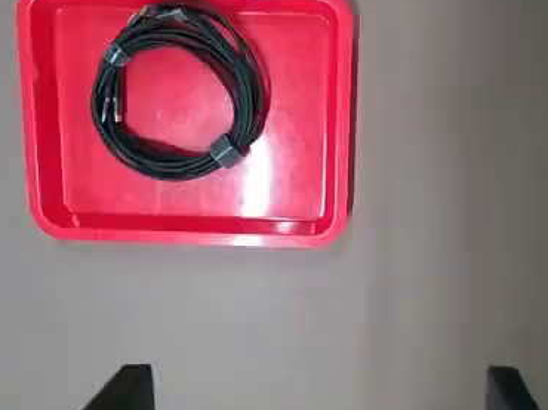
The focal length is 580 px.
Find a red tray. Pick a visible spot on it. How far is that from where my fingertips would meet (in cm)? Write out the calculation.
Where the fingertips would meet: at (324, 375), depth ≈ 15.6 cm
Red tray: at (285, 199), depth ≈ 62.0 cm
Forward = object depth - fingertip depth = 62.0 - 15.6 = 46.4 cm
Right of the fingertips ≈ -6.7 cm
Down from the fingertips ≈ -4.0 cm
Straight-line distance = √(forward² + right² + down²) = √(46.4² + (-6.7)² + (-4.0)²) = 47.1 cm
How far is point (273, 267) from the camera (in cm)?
63.2
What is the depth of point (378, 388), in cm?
65.4
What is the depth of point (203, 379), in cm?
65.5
